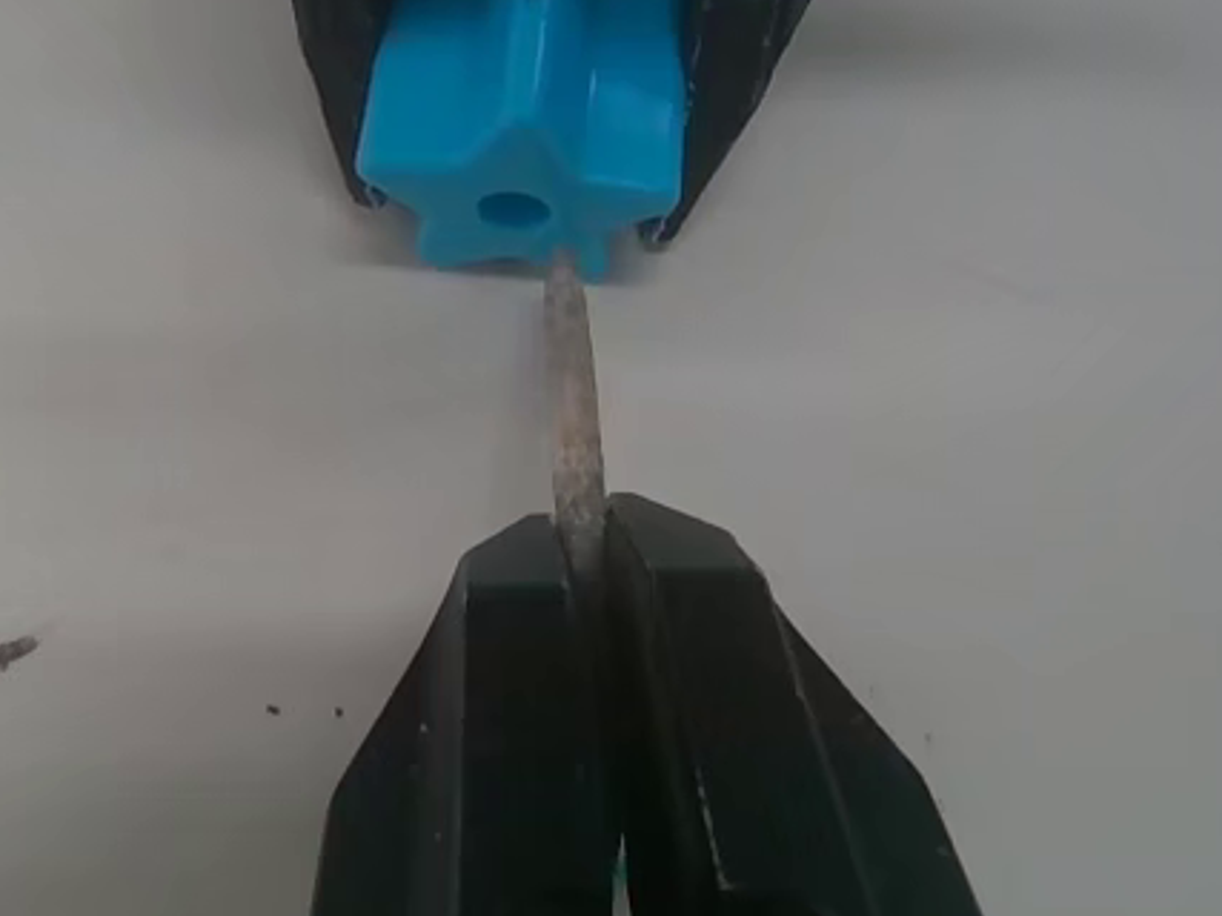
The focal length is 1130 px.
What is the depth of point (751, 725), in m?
0.065
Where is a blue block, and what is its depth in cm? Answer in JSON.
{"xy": [525, 121], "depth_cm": 10.3}
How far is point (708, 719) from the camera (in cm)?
6.5
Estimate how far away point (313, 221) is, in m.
0.131
